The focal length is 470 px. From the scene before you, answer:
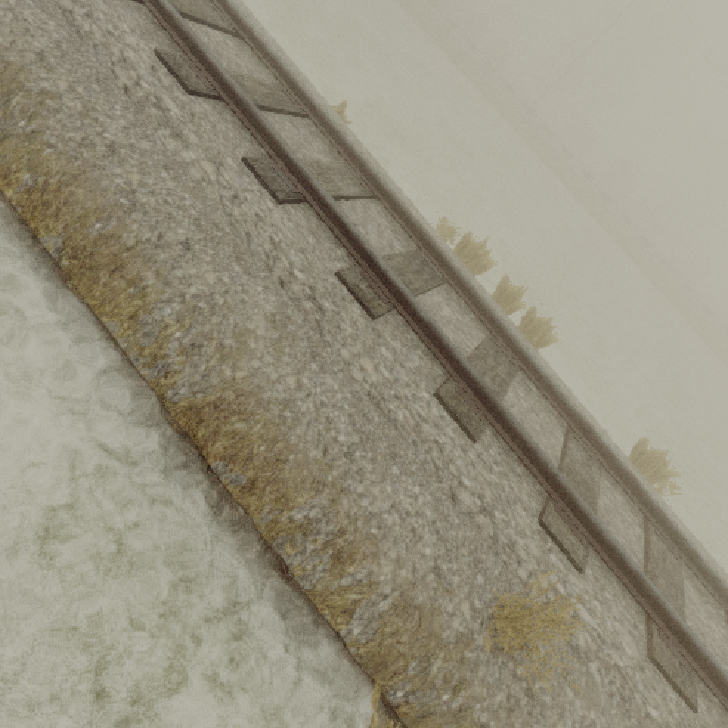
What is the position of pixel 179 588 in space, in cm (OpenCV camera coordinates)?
(-122, 148, 309)

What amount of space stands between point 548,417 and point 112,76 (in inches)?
222

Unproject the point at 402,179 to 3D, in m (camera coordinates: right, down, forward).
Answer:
(0.92, -4.52, 11.61)

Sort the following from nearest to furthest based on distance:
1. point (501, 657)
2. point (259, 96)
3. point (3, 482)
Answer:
point (3, 482)
point (501, 657)
point (259, 96)

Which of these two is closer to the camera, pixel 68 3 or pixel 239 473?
pixel 239 473

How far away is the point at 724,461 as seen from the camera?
1609cm

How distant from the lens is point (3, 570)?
2.67 m

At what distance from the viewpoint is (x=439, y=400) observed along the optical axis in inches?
167

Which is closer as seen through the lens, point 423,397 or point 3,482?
point 3,482

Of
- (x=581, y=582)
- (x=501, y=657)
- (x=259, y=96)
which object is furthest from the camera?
(x=259, y=96)

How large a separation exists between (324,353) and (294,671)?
7.32 feet

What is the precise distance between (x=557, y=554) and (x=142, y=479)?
133 inches

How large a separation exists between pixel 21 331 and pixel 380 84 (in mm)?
15926

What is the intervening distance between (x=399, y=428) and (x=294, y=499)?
1.10 meters

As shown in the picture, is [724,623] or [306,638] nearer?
[306,638]

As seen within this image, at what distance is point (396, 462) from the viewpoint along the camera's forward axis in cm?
364

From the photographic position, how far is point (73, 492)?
308 centimetres

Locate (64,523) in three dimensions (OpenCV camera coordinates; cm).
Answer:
(-194, 103, 300)

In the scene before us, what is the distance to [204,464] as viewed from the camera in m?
3.24

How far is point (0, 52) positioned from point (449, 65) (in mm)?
30833

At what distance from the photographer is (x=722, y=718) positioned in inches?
169

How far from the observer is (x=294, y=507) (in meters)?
3.18
